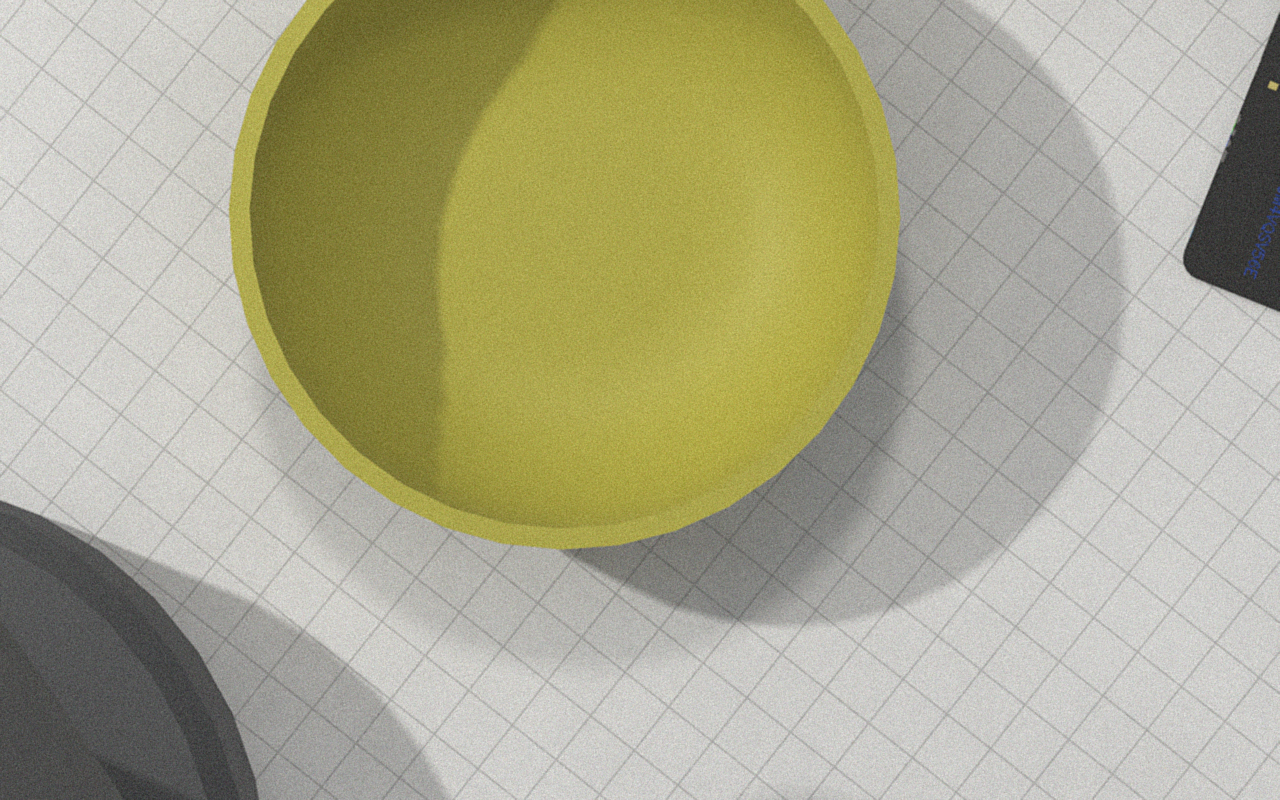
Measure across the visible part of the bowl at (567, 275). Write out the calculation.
Physical span ≈ 9.5 cm
Endpoints: (235, 275), (894, 275)
Apparent span = 894 - 235 = 659 px
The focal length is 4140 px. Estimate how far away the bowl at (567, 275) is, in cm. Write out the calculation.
Depth = focal length × physical span / apparent span = 4140 × 9.5 / 659 = 59.7 cm
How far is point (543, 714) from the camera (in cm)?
62.3
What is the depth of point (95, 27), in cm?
62.5
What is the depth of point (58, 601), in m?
0.59
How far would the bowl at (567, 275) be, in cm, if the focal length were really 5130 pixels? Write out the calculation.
Depth = focal length × physical span / apparent span = 5130 × 9.5 / 659 = 74.0 cm
